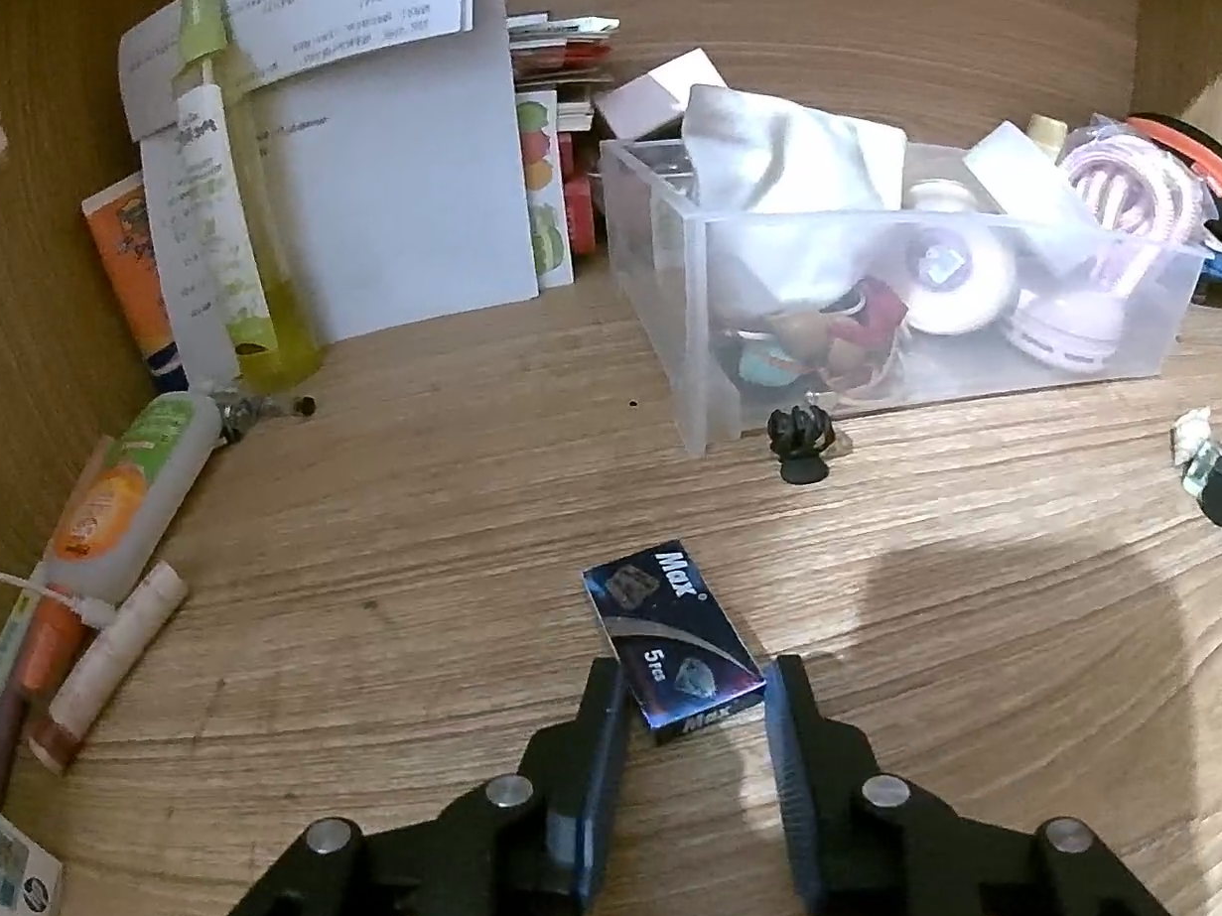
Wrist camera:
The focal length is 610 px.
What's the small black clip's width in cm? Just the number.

2.0

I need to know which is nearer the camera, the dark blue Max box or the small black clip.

dark blue Max box

